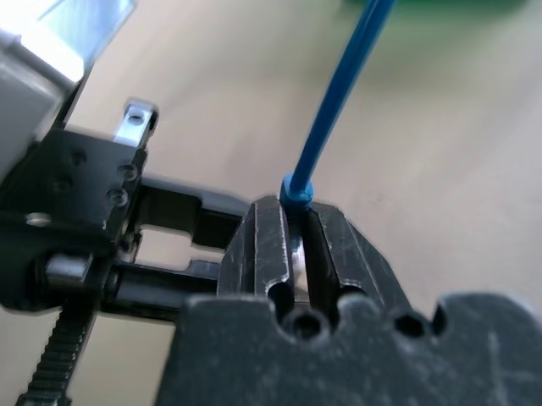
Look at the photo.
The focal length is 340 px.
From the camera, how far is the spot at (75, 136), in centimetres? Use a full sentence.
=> The depth of the spot at (75, 136) is 9.7cm.
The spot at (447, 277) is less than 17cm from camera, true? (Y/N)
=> Y
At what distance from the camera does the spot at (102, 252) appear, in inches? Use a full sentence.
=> From the viewpoint of this photo, the spot at (102, 252) is 3.4in away.
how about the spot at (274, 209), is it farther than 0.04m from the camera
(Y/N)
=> Y
